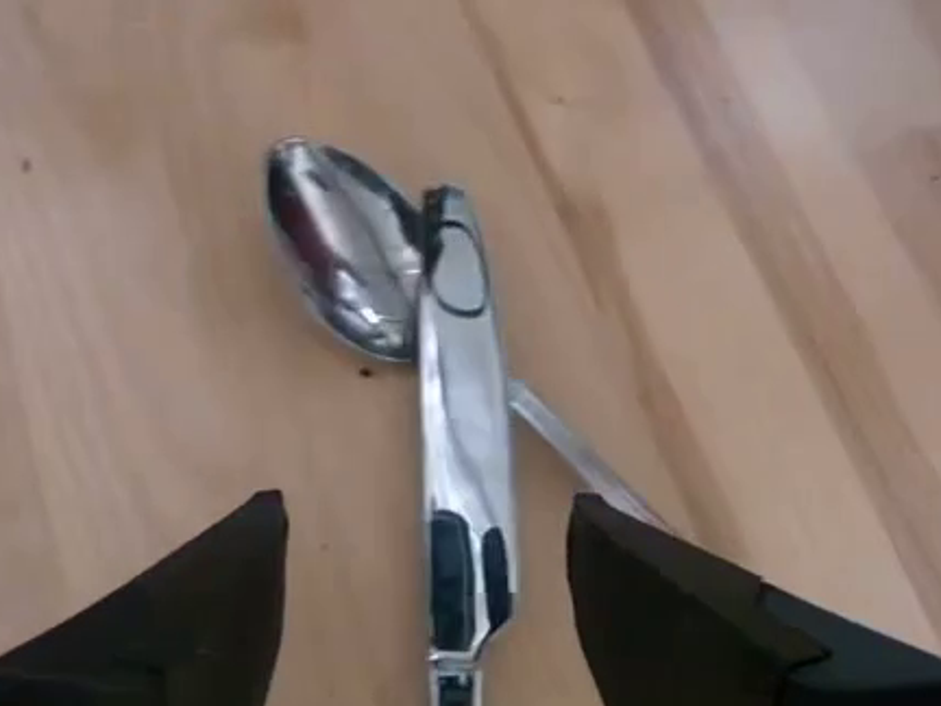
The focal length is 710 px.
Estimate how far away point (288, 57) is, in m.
0.194
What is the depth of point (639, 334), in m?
0.182
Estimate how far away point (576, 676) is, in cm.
15.8
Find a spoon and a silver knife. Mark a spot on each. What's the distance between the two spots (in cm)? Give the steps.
Spoon: at (347, 221), depth ~ 16.2 cm
Silver knife: at (467, 447), depth ~ 15.7 cm
Offset in the image plane ~ 5.8 cm
Depth offset = 16.2 - 15.7 = 0.5 cm
Total distance = sqrt(offset in the image plane**2 + depth offset**2) = sqrt(5.8**2 + 0.5**2) = 5.8 cm
